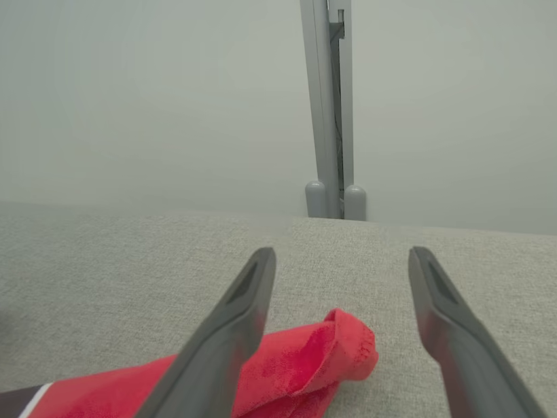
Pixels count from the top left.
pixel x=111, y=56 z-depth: 24.7 inches.
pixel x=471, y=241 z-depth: 9.6 inches.
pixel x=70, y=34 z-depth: 24.8 inches.
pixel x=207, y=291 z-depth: 8.9 inches.
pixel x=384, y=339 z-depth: 6.7 inches.
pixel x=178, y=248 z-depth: 11.0 inches.
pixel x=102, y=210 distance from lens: 14.8 inches.
